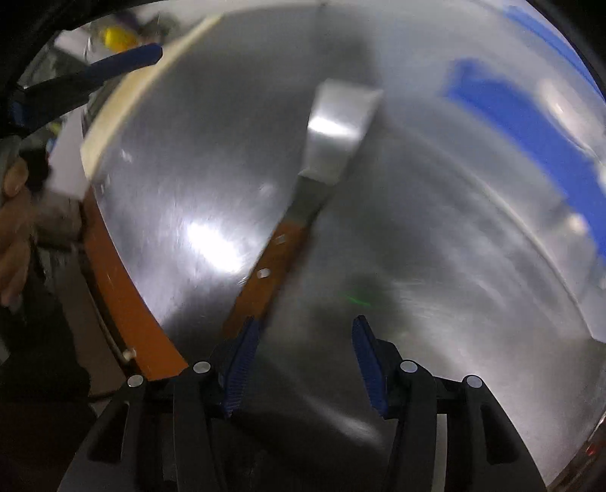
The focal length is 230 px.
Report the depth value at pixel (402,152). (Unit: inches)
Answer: Depth: 5.7 inches.
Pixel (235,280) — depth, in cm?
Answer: It's 16.8 centimetres away.
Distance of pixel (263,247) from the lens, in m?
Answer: Approximately 0.164 metres.
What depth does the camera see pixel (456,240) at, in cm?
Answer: Close to 13.0 centimetres.
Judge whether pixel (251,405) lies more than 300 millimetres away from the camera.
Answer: no
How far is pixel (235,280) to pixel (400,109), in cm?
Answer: It's about 18.6 centimetres.
